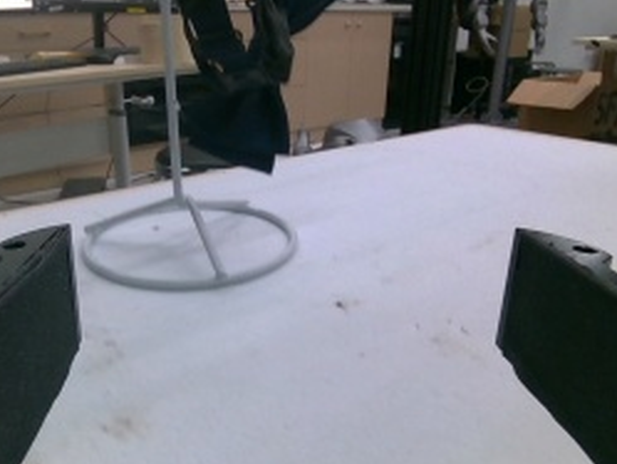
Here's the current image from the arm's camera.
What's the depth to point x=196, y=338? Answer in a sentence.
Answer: The distance between the lens and point x=196, y=338 is 9.4 in.
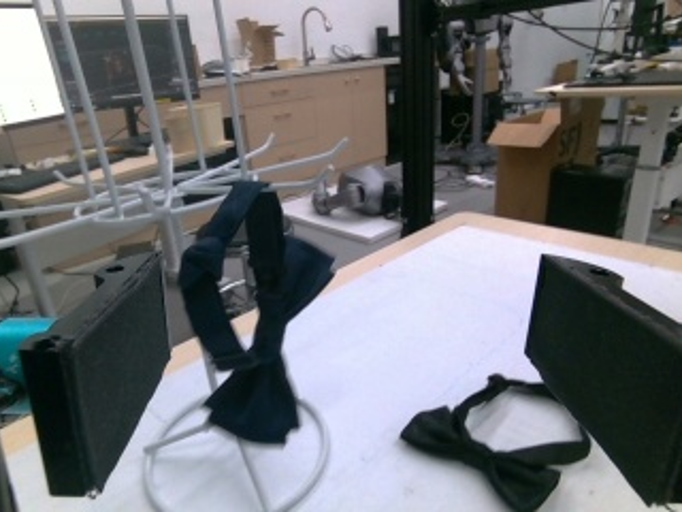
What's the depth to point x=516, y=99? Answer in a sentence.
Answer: The distance between the lens and point x=516, y=99 is 152.1 in.
